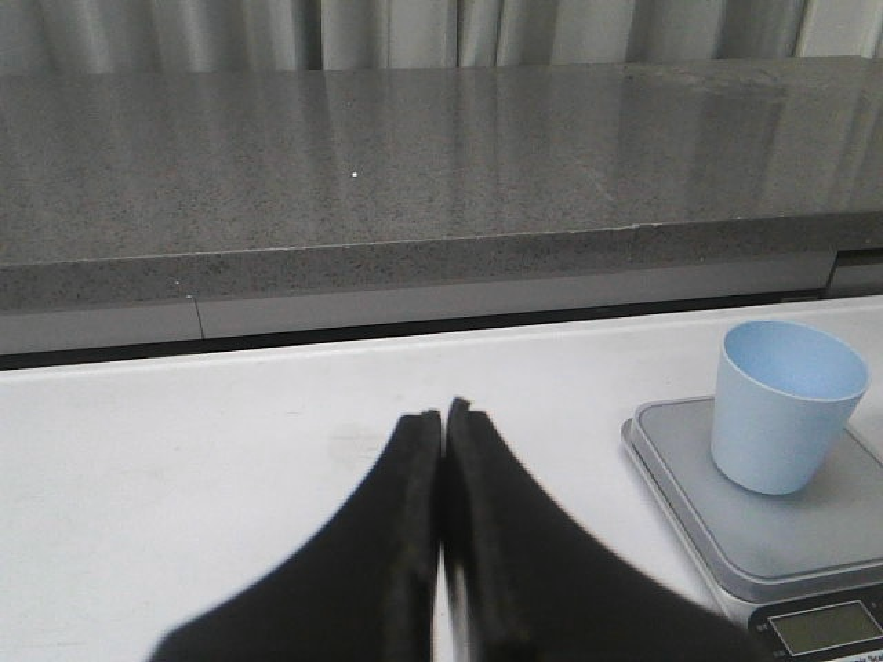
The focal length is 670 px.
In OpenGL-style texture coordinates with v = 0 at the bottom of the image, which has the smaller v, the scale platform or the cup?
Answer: the scale platform
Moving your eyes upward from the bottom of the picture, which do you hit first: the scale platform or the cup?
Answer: the scale platform
